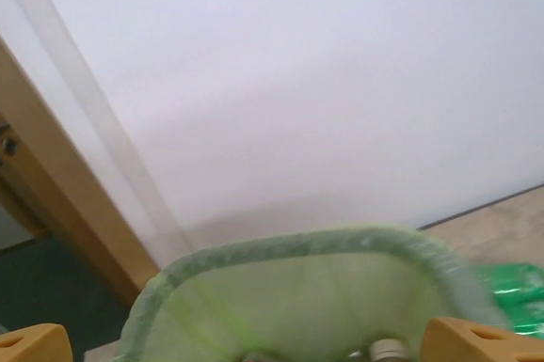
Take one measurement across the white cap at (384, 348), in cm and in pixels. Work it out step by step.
Actual size ≈ 3.2 cm
Edges: (370, 350), (404, 347)
Size in the image = sqrt((404 - 370)^2 + (350 - 347)^2) = 34 px
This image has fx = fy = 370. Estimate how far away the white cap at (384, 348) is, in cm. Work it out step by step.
Depth = focal length * actual size / size in the image = 370 * 3.2 / 34 = 34.8 cm
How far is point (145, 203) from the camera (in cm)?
52.5
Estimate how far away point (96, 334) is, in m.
1.54
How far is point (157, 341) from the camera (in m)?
0.30
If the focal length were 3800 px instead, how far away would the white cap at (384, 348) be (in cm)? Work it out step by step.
Depth = focal length * actual size / size in the image = 3800 * 3.2 / 34 = 357.6 cm
